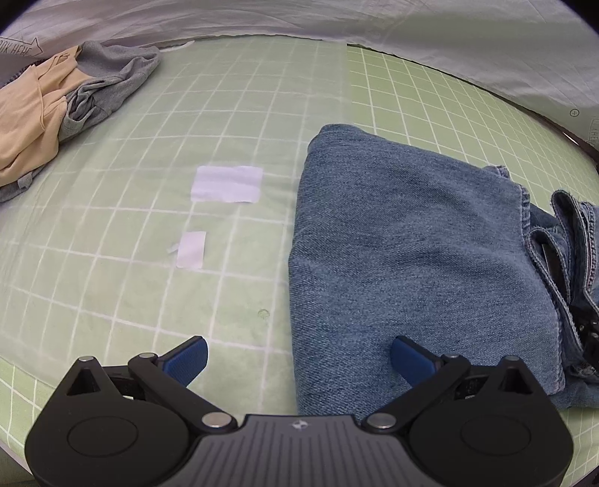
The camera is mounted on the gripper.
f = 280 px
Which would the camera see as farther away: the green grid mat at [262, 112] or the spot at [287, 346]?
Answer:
The green grid mat at [262, 112]
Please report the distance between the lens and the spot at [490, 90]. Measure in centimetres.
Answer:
36.6 centimetres
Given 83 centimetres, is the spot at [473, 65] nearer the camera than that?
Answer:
Yes
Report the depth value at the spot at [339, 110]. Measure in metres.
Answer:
0.273 metres
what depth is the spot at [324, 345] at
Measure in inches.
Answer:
5.5 inches
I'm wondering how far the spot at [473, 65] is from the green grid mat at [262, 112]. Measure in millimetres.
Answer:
447 millimetres
